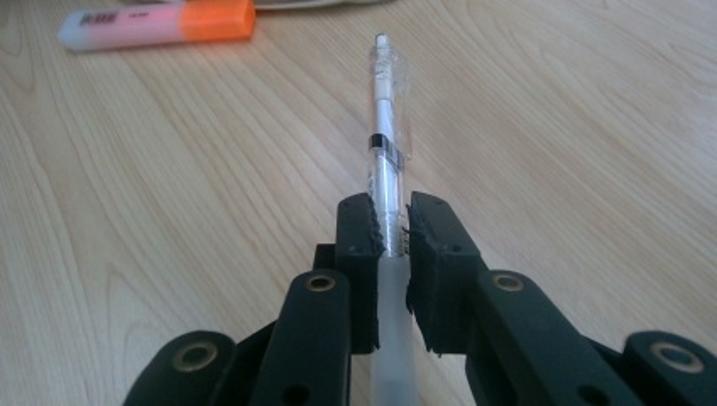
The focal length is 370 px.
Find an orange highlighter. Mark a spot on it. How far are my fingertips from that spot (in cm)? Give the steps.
Where the fingertips would meet: pixel (387, 224), depth ≈ 11.2 cm
Orange highlighter: pixel (156, 24), depth ≈ 20.9 cm
Ahead = object depth - fingertip depth = 20.9 - 11.2 = 9.7 cm
Right of the fingertips ≈ -12.4 cm
Down from the fingertips ≈ -10.9 cm
Total distance = sqrt(ahead^2 + right^2 + down^2) = sqrt(9.7^2 + (-12.4)^2 + (-10.9)^2) = 19.1 cm
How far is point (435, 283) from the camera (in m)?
0.073
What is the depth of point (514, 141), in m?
0.169
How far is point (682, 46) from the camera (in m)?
0.184
